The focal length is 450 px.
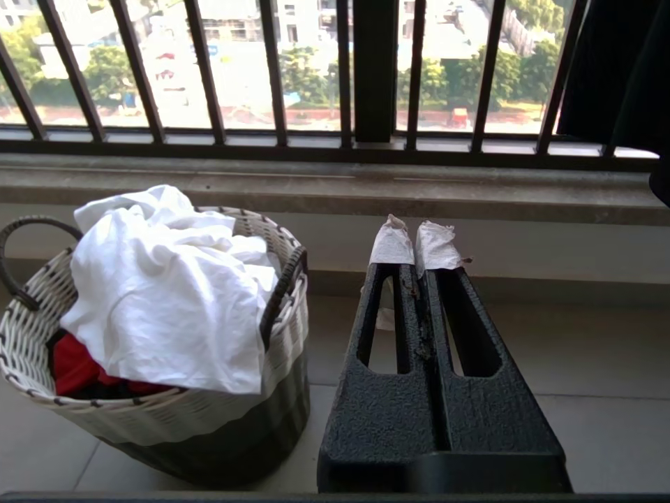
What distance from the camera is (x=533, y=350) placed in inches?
36.24

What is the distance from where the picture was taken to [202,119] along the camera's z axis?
0.990 m

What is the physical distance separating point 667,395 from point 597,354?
0.140 m

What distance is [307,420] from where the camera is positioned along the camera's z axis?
846mm

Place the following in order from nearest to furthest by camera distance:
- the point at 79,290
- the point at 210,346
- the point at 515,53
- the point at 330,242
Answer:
the point at 210,346 → the point at 79,290 → the point at 515,53 → the point at 330,242

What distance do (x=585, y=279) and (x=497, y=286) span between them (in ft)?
0.624

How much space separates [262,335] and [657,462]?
28.25 inches

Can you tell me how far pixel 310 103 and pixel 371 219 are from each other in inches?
10.65

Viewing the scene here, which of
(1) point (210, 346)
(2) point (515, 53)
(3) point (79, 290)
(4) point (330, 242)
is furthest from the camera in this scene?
(4) point (330, 242)

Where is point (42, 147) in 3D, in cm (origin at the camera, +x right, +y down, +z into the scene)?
(-61.1, -21.8, 101.3)

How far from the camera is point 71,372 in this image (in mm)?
592

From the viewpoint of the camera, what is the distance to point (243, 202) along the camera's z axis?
0.931 meters

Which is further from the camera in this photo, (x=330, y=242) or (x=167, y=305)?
(x=330, y=242)

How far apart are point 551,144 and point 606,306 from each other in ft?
1.329

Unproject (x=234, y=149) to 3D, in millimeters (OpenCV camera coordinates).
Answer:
(-203, -208, 956)

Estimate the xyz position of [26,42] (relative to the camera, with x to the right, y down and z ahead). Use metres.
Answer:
(-0.590, -0.400, 0.927)

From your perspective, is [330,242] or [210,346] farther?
[330,242]

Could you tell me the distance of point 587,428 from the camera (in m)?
0.786

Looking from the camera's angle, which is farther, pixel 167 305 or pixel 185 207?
pixel 185 207

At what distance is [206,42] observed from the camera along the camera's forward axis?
2.848 ft

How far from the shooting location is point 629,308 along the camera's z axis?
0.983m

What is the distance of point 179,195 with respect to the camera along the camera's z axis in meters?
0.741

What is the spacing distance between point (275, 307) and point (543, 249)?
0.655 meters
